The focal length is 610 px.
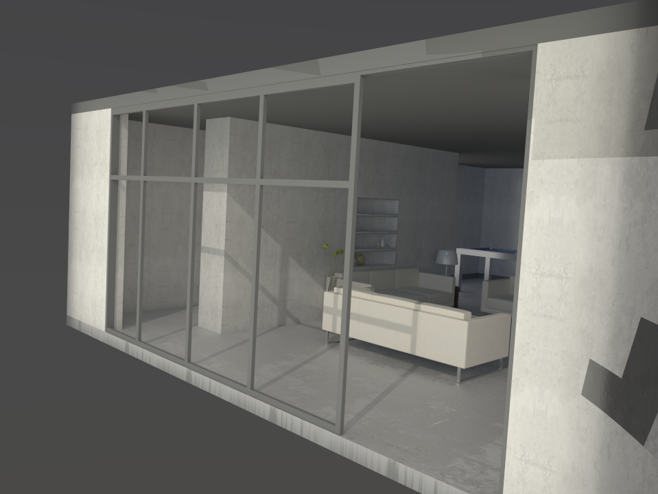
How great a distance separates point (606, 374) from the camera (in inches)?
116

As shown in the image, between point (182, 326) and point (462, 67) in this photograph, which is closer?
point (462, 67)

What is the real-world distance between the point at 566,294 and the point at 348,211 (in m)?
1.59

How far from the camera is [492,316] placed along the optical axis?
5.90m

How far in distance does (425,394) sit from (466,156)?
634 centimetres

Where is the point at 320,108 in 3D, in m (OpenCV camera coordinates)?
(-0.08, -1.33, 5.85)

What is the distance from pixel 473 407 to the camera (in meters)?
5.03

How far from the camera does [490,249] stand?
1215 centimetres

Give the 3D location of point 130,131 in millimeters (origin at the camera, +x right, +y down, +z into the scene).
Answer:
(-2553, -1485, 7787)

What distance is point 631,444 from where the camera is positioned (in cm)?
288

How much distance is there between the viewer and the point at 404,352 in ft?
20.0

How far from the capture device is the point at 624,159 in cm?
287

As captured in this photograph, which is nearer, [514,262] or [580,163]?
[580,163]

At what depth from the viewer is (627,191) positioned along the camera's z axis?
2870mm

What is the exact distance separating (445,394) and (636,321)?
2.66 metres

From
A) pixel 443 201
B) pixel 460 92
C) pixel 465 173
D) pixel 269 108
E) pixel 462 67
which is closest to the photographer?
pixel 462 67

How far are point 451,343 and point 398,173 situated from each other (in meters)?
3.96

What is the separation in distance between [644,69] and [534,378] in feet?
5.26

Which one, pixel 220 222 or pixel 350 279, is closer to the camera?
pixel 350 279

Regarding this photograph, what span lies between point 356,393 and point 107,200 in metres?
3.60

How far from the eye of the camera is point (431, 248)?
9.87 m

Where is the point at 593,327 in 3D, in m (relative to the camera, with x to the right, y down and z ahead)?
(1.29, 0.39, 3.00)

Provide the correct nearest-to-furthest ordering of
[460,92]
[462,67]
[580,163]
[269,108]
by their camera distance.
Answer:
[580,163] < [462,67] < [460,92] < [269,108]
